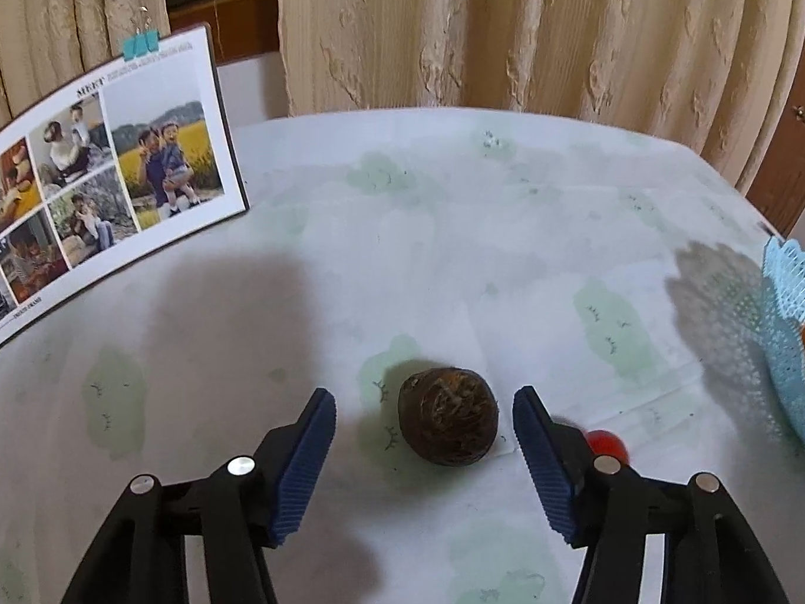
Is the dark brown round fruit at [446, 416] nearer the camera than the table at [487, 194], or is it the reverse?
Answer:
the dark brown round fruit
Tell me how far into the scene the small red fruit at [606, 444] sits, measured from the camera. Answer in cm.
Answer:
12.1 cm
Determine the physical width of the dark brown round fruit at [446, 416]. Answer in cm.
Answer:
3.9 cm
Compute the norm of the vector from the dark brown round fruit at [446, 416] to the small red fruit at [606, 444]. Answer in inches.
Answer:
2.5 in
